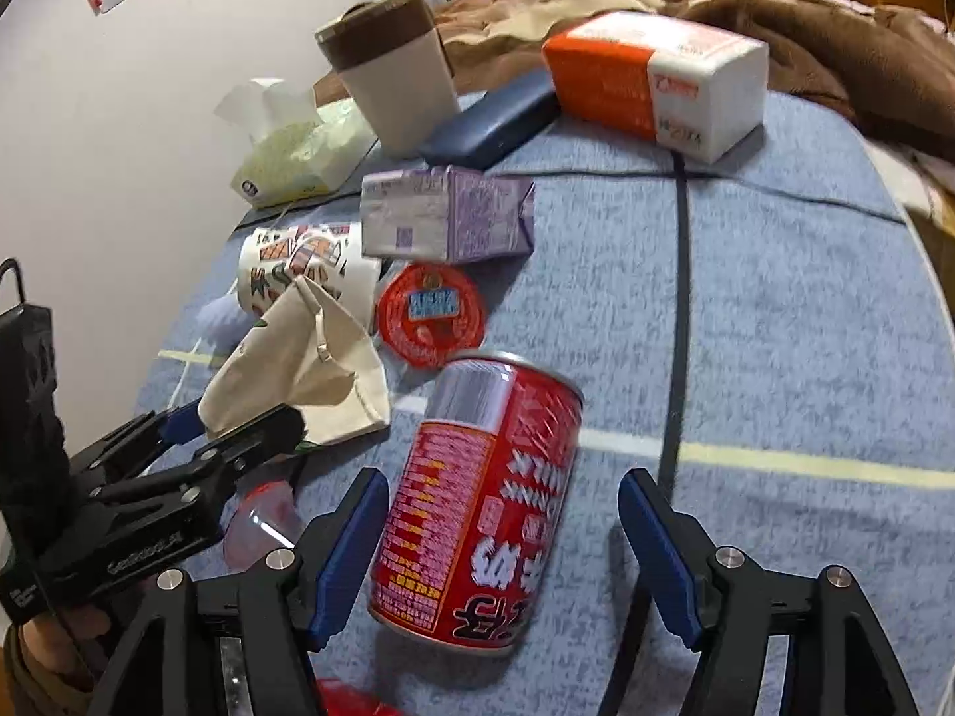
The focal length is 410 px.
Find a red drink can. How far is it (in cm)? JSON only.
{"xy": [483, 498], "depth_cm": 10.4}
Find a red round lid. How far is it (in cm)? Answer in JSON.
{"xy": [433, 315], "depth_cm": 16.8}
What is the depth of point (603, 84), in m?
0.206
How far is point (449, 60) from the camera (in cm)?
51.2
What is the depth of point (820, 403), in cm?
12.2
